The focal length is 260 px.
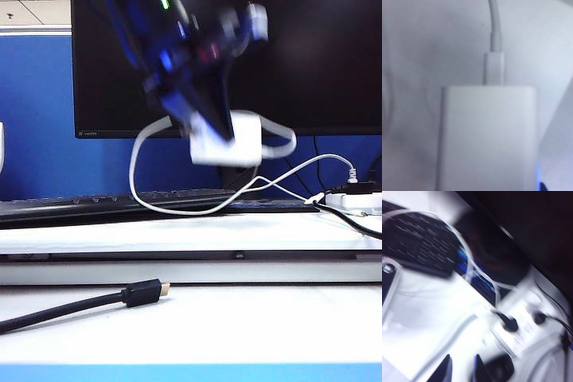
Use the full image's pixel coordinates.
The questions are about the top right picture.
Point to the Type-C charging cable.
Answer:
[495, 29]

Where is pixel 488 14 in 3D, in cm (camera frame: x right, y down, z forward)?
(0.8, -5.9, 19.2)

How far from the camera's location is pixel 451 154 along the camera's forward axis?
0.257 feet

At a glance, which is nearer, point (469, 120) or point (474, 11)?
point (469, 120)

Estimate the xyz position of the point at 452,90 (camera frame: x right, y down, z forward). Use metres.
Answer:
(-0.007, -0.002, 0.080)

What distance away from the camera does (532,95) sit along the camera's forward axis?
0.079m

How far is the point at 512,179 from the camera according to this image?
2.93 inches

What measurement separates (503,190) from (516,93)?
0.027 meters

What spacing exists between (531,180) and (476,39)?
0.443 feet

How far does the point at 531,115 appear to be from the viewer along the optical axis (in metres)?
0.077

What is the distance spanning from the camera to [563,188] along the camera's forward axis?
0.232 meters

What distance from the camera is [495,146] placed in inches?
3.00

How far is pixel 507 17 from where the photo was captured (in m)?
0.191

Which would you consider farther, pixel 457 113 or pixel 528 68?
pixel 528 68

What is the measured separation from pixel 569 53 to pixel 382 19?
0.136 metres

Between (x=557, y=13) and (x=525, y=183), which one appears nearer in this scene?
(x=525, y=183)

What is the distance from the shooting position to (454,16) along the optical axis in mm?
194
